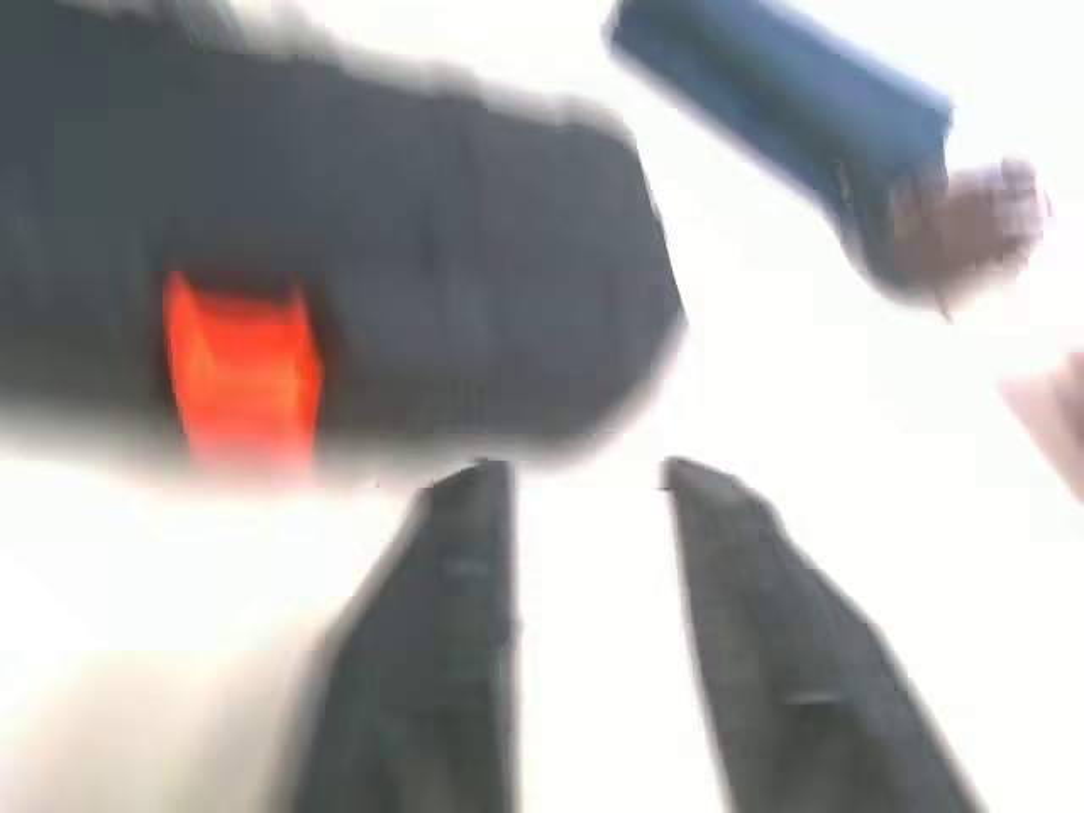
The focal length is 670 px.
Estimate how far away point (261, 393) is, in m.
0.152
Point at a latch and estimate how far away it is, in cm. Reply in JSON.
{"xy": [239, 365], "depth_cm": 15.1}
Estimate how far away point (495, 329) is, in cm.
17.8
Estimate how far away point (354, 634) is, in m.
0.064
